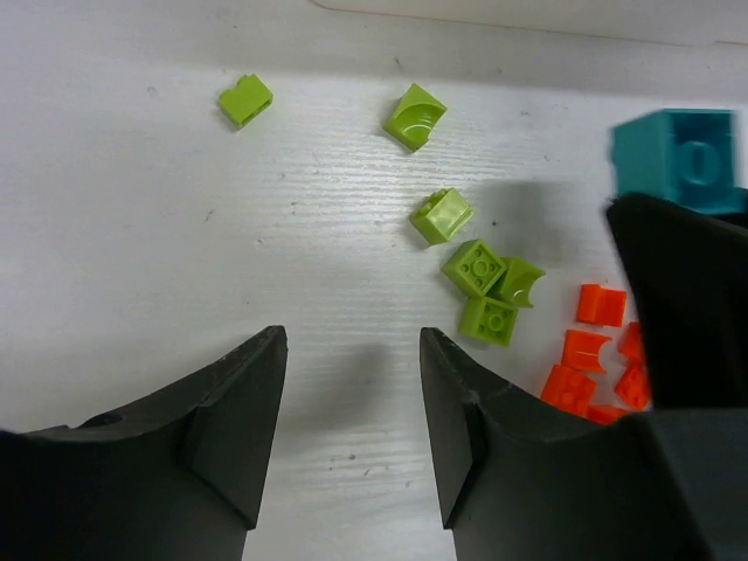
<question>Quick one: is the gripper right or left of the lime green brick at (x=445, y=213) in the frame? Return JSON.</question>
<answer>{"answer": "left"}</answer>
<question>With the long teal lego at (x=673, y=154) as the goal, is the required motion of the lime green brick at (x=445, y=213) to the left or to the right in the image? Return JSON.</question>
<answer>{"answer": "right"}</answer>
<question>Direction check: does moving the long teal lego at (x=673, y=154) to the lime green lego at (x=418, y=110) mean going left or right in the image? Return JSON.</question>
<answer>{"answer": "left"}</answer>
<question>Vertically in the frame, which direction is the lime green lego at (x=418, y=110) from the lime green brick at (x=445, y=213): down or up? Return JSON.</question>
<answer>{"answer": "up"}</answer>
